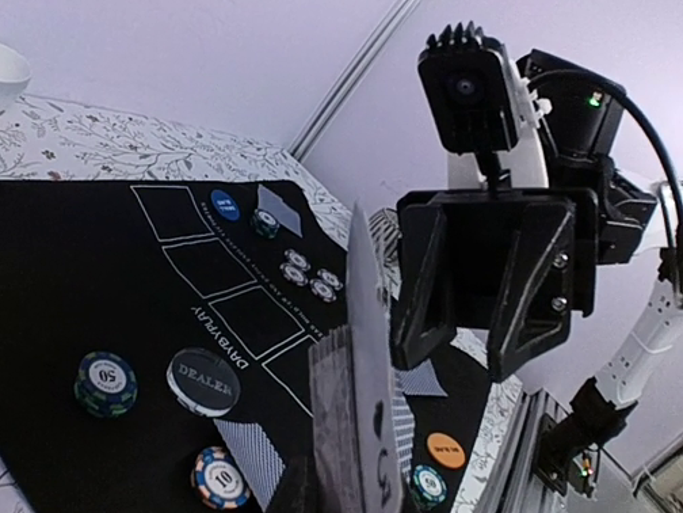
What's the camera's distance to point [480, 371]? 67.6 cm
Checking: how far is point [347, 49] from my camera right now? 90.9 cm
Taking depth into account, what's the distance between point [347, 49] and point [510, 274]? 86.8 cm
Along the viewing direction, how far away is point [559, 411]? 78.6 cm
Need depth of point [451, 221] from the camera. 21.1 cm
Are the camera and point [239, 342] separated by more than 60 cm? No
